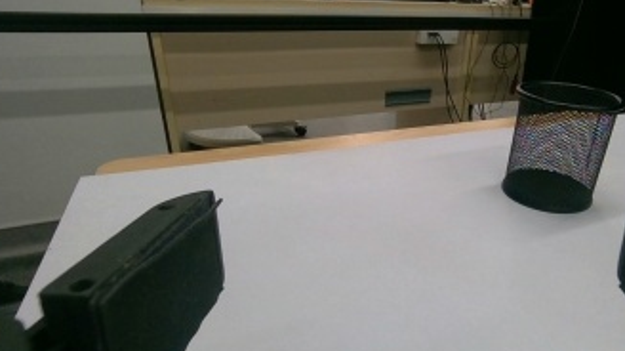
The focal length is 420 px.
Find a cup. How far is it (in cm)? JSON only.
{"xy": [566, 111], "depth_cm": 32.7}
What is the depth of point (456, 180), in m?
0.42
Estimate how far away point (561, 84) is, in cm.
39.6
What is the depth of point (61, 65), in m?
1.16
